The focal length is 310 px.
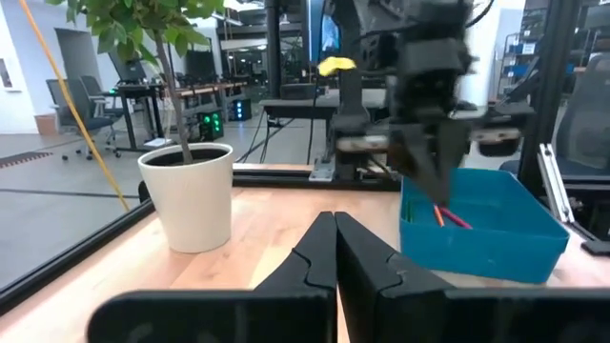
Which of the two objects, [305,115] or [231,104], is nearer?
[305,115]

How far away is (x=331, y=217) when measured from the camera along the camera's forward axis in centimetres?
10.1

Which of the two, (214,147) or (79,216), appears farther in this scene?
(79,216)

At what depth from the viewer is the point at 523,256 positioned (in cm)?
35.0

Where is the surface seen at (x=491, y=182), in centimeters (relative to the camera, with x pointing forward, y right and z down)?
(55.8, 33.5, 1.5)

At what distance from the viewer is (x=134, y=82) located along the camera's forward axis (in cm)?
397.7

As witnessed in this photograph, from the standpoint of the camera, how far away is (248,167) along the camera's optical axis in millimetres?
824

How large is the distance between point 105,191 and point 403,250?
134.21 inches

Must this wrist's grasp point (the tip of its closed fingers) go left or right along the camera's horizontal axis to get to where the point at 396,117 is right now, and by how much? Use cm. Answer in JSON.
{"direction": "right", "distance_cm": 7.4}

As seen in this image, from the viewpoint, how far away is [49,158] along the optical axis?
13.992 feet

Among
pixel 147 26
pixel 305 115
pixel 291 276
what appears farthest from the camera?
pixel 305 115

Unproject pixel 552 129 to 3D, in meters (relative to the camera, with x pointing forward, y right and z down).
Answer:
(0.566, 0.454, -0.084)

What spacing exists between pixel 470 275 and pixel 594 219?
417 millimetres

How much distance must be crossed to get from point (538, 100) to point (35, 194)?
3980mm

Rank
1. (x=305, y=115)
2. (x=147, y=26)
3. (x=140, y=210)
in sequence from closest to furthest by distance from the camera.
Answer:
(x=147, y=26), (x=140, y=210), (x=305, y=115)

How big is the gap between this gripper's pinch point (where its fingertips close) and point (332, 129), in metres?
0.214

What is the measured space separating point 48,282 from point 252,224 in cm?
27.9

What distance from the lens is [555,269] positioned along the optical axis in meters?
0.389

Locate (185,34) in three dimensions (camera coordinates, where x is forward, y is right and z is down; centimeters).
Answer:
(42.8, -17.0, -19.5)

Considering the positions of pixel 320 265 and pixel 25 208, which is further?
pixel 25 208

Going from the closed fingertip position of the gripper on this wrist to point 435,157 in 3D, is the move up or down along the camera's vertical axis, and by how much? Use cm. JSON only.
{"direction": "up", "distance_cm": 3.4}

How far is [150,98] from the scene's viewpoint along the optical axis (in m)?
4.329

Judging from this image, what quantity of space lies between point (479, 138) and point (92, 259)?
1.709 feet

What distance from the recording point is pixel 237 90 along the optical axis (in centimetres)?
549.6

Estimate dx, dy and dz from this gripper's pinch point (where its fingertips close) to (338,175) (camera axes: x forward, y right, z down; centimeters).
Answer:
(58.2, 6.0, -1.6)

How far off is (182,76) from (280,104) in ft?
14.136

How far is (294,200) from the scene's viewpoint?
62.4 cm
